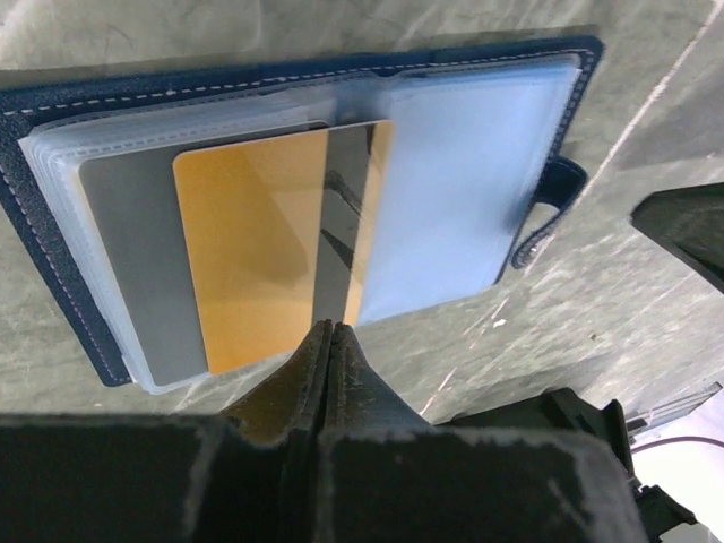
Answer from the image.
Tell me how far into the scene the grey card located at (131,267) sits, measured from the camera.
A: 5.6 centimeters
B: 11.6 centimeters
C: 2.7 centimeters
B: 11.6 centimeters

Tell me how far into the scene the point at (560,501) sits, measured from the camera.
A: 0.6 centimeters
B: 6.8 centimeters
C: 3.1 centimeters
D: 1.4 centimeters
C: 3.1 centimeters

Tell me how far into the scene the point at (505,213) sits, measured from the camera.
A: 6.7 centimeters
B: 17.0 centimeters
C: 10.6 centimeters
B: 17.0 centimeters

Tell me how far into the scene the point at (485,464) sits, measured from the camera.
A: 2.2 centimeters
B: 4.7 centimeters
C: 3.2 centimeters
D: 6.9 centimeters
C: 3.2 centimeters

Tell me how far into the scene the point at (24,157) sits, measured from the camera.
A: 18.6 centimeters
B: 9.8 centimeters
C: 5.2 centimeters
B: 9.8 centimeters

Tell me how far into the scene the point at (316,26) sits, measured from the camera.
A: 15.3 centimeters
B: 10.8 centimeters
B: 10.8 centimeters

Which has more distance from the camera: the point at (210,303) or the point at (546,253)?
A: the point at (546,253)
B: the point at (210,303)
A: the point at (546,253)

